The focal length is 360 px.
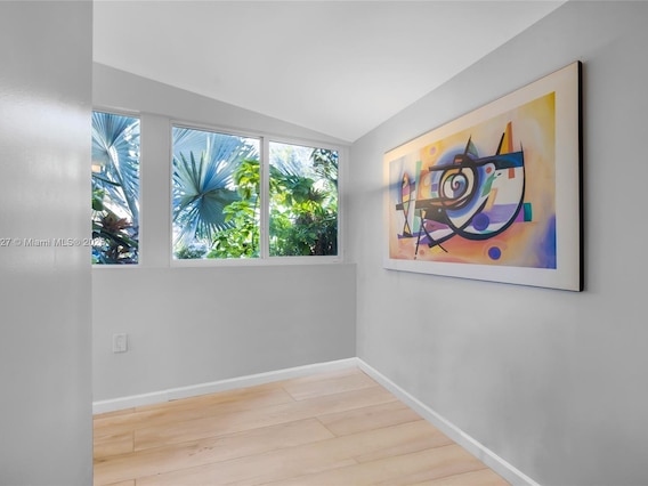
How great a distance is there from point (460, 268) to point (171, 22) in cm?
203

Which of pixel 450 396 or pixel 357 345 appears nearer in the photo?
pixel 450 396

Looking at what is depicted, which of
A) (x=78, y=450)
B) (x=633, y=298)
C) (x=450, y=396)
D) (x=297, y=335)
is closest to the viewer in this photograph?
(x=78, y=450)

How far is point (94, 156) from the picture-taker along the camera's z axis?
97.3 inches

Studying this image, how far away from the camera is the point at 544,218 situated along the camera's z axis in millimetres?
1481

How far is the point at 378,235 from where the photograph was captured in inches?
113

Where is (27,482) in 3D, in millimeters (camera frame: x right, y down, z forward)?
(-325, 263, 393)

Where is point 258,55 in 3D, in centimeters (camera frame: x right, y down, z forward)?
(-39, -112, 214)

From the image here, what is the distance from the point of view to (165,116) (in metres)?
2.64

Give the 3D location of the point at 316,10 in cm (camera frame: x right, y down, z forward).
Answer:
(-4, -111, 170)

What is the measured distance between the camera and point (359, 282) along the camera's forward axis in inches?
126

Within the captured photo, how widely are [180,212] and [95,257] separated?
64cm

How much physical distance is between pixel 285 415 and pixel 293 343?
2.38 feet

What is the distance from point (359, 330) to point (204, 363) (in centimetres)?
134

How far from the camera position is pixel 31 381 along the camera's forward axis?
425 millimetres

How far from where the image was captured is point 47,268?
0.51 meters

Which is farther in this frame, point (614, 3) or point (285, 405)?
point (285, 405)

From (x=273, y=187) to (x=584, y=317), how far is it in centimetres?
236

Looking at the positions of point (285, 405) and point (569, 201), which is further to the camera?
point (285, 405)

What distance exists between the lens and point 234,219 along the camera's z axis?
2.91 m

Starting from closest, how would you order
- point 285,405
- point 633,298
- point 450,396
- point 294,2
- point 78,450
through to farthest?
1. point 78,450
2. point 633,298
3. point 294,2
4. point 450,396
5. point 285,405

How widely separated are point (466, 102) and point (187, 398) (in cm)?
268

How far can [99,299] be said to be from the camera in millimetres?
2363
